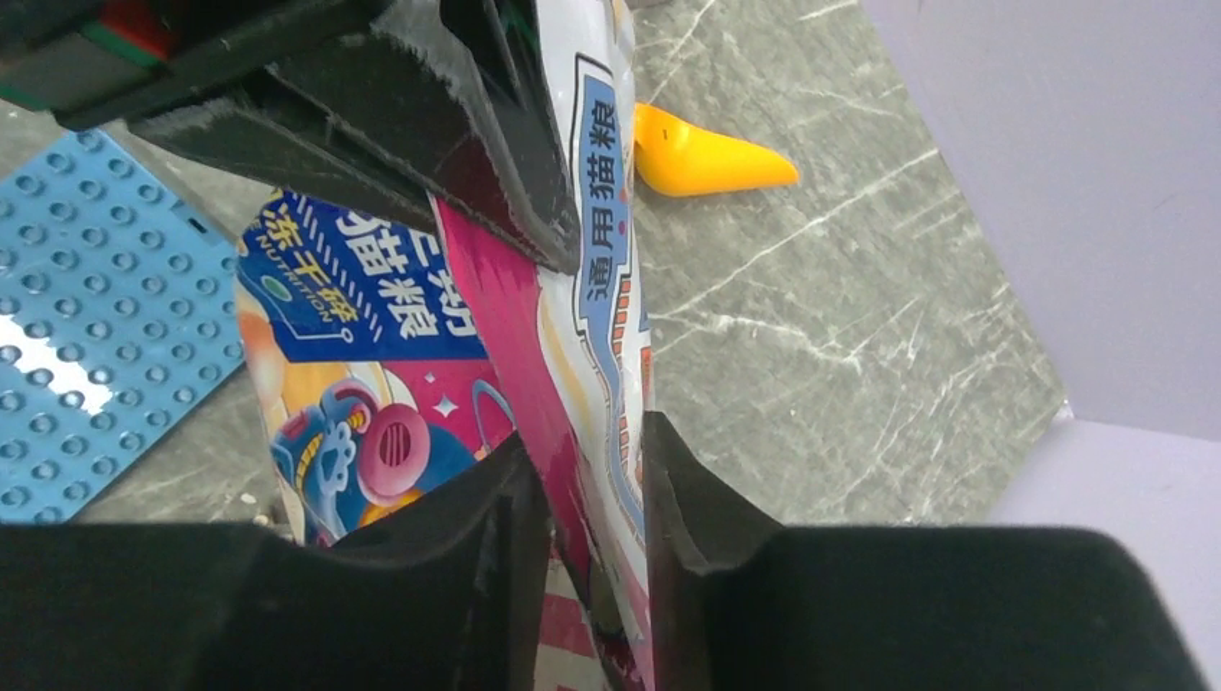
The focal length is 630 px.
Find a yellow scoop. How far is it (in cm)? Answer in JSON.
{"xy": [693, 161], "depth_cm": 39.8}
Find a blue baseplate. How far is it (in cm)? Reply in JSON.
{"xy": [120, 346], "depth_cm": 30.5}
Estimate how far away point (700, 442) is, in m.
0.48
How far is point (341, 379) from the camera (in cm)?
21.0
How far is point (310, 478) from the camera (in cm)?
22.9
